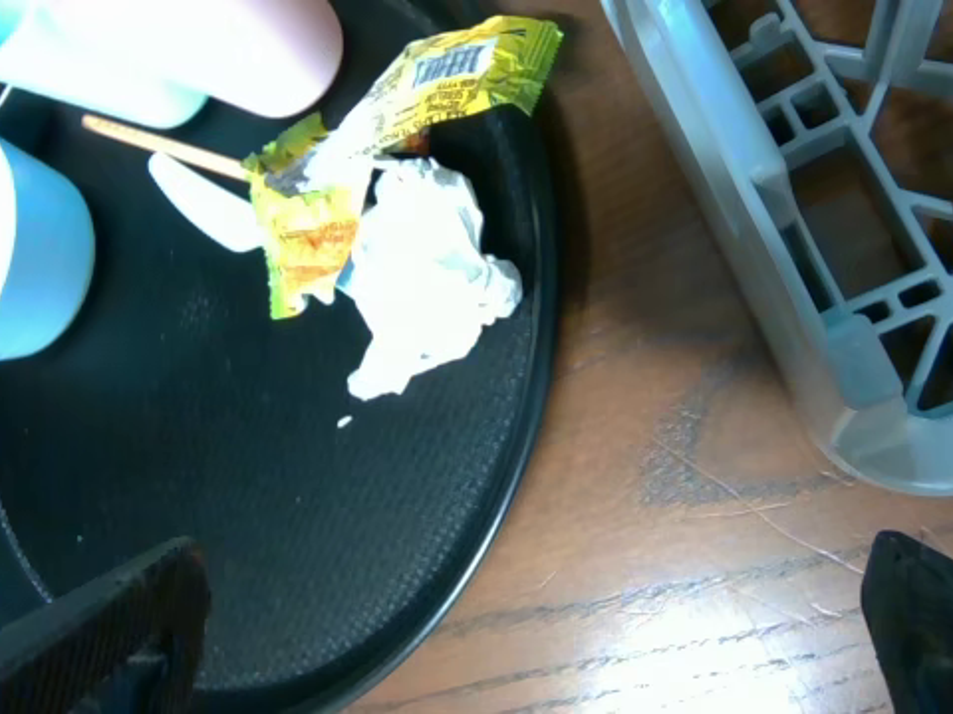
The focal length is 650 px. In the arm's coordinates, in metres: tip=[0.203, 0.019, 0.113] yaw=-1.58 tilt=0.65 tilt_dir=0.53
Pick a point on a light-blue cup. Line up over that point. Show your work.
Light-blue cup: pixel (28, 276)
Going straight down, the gripper lands at: (675, 503)
Error right in the image ≈ -0.270 m
Error up in the image ≈ 0.088 m
Image right, in the arm's axes = (cos(yaw), sin(yaw)) = (cos(-1.58), sin(-1.58)) = (-0.009, -1.000)
Image up, in the arm's axes = (-sin(yaw), cos(yaw)) = (1.000, -0.009)
Move = error right × image right + error up × image up = -0.270 × (-0.009, -1.000) + 0.088 × (1.000, -0.009) = (0.090, 0.269) m
New position = tip + move = (0.203, 0.019) + (0.090, 0.269) = (0.293, 0.288) m
Length of the move = √(0.090² + 0.269²) = 0.284 m
Already lined up (within 0.02 m)? 0.284 ≥ 0.02, so no
